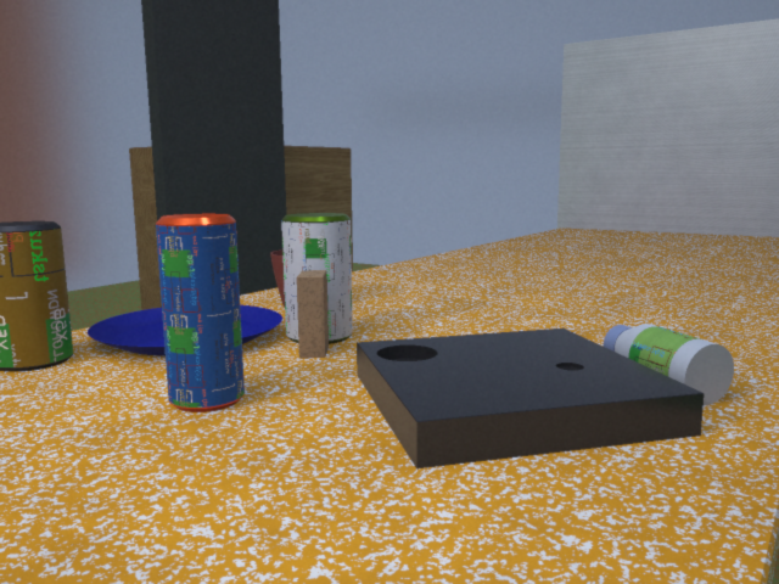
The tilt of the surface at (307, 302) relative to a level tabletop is 90°.
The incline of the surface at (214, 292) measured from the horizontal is 90°.
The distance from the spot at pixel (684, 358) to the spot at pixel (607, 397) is 93 millimetres.
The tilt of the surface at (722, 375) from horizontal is 90°.
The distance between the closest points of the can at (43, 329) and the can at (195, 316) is 151 millimetres.
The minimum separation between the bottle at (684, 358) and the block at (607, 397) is 11 millimetres.
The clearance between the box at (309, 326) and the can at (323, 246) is 5 millimetres.
